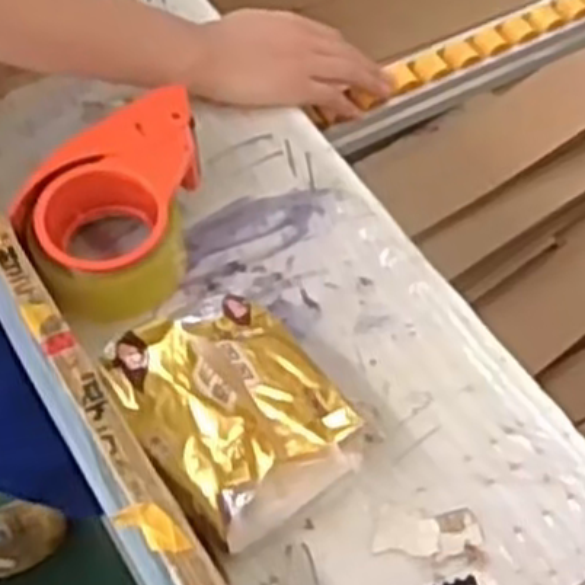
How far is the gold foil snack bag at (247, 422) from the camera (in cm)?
62.6
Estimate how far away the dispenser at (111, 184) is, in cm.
71.0
